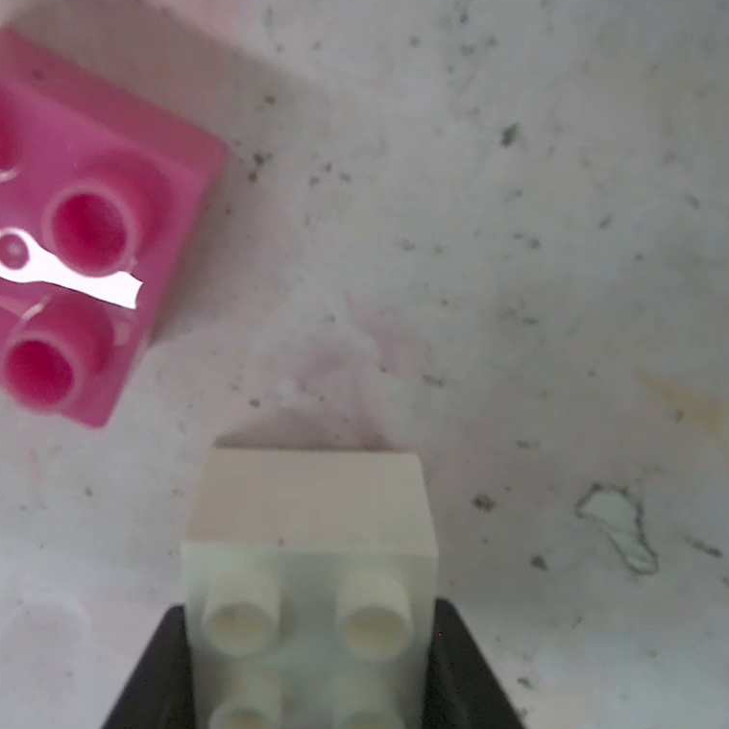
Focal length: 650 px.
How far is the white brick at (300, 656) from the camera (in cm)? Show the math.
True span ≈ 3.0 cm
Edge pixels: (192, 656), (426, 656)
Span in pixels = 426 − 192 = 234 px
Distance = focal length × true span ÷ span in pixels = 650 × 3.0 ÷ 234 = 8.3 cm
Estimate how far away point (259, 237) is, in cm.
8.7
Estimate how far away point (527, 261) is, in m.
0.087
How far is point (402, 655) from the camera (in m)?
0.082
